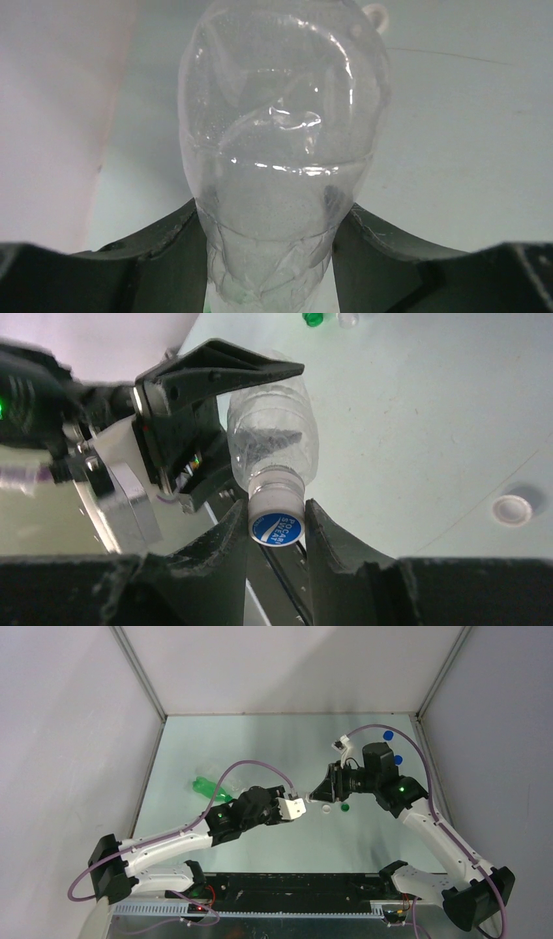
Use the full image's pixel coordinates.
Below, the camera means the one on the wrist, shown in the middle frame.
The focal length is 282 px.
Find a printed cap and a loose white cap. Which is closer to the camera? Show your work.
Printed cap: at (277, 528), depth ≈ 13.0 cm
Loose white cap: at (512, 510), depth ≈ 27.4 cm
Compare the depths: 13.0 < 27.4
Closer: printed cap
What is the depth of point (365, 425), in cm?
38.2
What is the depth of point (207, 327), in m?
0.636
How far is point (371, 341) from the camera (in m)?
0.388
